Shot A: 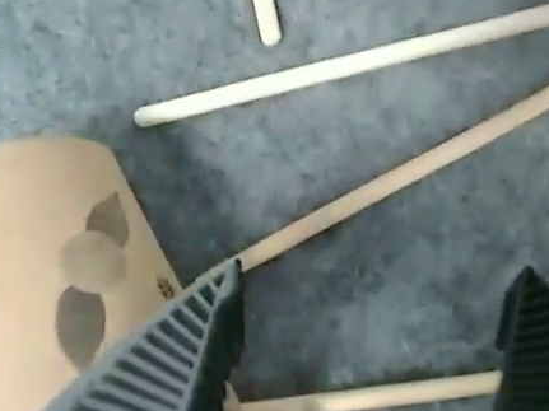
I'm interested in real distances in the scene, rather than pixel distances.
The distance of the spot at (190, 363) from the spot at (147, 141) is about 8.8 cm.
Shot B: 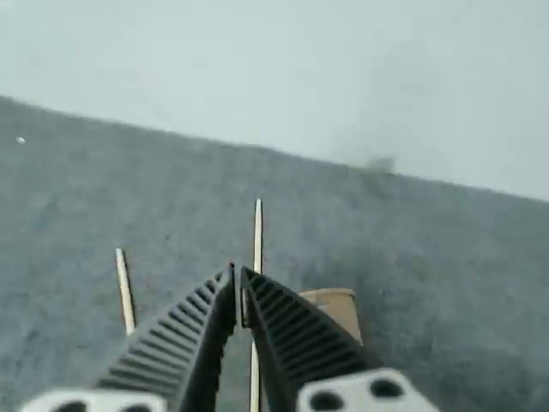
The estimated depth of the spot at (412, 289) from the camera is 33.0 cm.
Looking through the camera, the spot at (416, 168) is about 42.3 cm away.
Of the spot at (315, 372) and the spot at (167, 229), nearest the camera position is the spot at (315, 372).
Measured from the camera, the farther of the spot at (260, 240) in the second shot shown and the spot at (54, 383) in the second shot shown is the spot at (260, 240) in the second shot shown.
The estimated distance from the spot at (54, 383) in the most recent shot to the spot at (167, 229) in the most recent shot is 14.0 cm.
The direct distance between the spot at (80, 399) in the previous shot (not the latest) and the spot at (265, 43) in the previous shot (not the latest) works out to 11.2 cm.
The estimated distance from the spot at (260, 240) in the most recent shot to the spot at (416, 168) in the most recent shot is 19.9 cm.
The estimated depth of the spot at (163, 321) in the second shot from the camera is 9.5 cm.
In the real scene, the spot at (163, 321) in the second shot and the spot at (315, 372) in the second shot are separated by 3.9 cm, point to point.
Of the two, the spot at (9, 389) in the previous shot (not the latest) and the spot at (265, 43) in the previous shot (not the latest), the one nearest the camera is the spot at (9, 389) in the previous shot (not the latest).
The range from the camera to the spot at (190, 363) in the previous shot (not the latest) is 9.9 cm.
